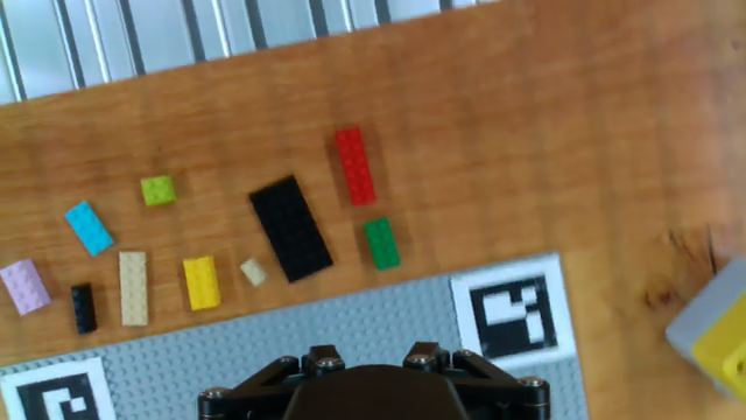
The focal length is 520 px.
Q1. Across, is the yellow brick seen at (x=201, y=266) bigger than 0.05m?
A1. no

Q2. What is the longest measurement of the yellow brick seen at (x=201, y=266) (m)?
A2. 0.033m

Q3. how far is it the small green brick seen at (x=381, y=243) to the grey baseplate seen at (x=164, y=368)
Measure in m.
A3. 0.173m

